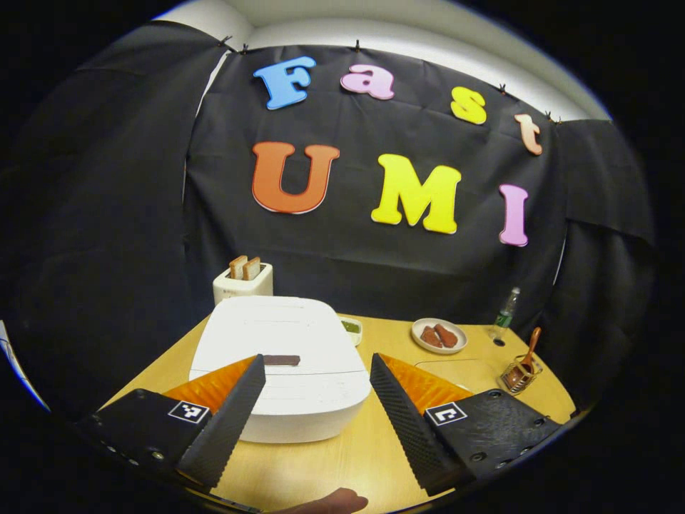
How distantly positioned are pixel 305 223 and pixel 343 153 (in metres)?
0.317

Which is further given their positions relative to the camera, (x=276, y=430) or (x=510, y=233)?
(x=510, y=233)

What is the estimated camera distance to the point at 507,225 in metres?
0.729

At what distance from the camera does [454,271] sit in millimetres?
804

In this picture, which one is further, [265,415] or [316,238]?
[316,238]

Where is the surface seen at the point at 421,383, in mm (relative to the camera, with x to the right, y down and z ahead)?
(43, 75, 97)

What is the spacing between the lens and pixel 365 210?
2.556ft

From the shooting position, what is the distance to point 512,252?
759mm

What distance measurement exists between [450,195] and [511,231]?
0.312 m

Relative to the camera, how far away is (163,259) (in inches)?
24.70

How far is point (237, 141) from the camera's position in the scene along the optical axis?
27.01 inches

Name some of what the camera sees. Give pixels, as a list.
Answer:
- table (329,457)
- dark button (280,360)

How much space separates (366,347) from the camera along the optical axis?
0.582 meters

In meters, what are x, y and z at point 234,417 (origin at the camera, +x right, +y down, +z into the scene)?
(-0.047, 0.083, 0.070)

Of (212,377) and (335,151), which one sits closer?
(212,377)

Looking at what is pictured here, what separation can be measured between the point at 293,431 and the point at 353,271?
655 millimetres

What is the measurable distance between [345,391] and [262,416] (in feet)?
0.315

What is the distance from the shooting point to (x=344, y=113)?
70.5 centimetres
